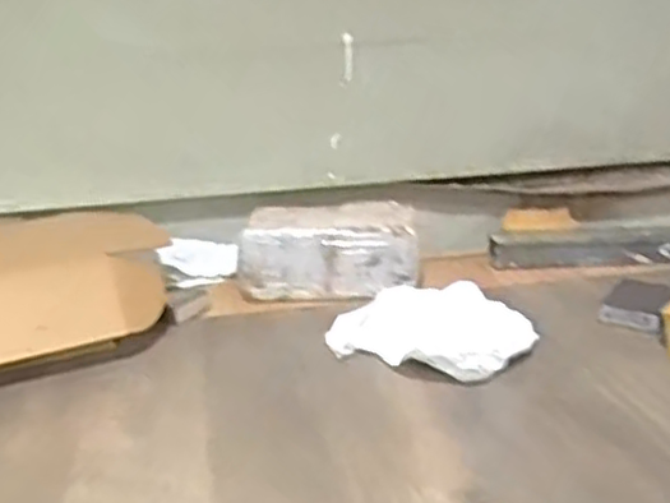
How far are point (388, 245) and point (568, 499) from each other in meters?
0.468

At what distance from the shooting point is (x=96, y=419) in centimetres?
86.7

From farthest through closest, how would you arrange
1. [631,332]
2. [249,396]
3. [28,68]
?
[28,68] > [631,332] > [249,396]

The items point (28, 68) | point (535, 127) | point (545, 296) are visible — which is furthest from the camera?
point (535, 127)

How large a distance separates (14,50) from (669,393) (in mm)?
978

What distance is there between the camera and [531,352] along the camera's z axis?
36.40 inches

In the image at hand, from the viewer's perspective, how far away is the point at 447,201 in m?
1.311

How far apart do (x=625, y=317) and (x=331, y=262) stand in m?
0.368

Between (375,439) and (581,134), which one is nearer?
(375,439)

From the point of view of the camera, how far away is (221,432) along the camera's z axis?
825mm

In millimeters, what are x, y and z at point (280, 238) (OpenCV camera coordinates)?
(-71, -17, 1121)

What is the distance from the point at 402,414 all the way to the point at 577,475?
17.4 centimetres

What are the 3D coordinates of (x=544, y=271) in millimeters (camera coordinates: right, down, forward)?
(288, 27, 1189)

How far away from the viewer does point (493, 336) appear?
90.6 cm

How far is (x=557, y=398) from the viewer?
0.857 metres

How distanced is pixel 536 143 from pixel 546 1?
14.26 inches

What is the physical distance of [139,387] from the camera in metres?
0.923

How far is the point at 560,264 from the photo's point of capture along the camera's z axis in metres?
1.199

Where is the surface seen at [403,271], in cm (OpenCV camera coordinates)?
(8.9, 2.6, 111.1)

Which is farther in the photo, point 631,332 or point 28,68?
point 28,68

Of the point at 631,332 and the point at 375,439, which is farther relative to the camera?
the point at 631,332

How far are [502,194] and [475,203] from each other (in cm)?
4.4

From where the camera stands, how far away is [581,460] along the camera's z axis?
0.751 metres
